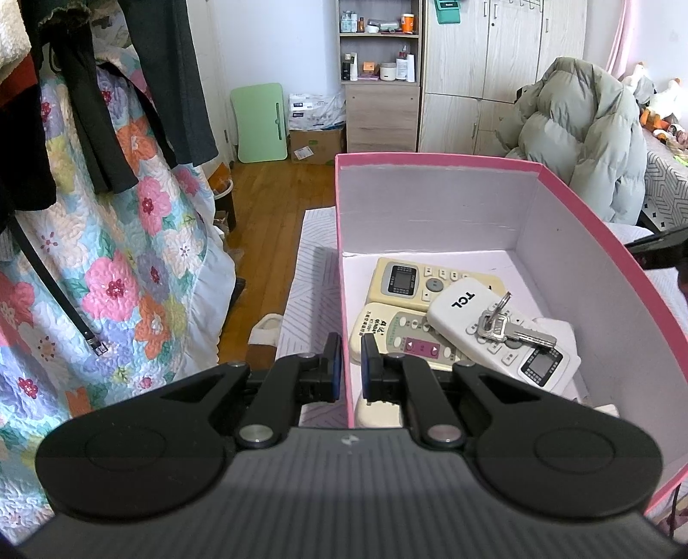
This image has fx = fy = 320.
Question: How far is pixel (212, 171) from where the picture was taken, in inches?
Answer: 53.5 inches

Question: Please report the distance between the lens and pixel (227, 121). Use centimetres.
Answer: 207.7 centimetres

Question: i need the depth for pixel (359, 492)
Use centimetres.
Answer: 4.2 centimetres

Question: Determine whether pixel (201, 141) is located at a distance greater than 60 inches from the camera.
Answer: No

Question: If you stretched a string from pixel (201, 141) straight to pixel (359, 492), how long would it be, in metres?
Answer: 0.790 metres

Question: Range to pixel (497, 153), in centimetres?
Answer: 126.7 centimetres

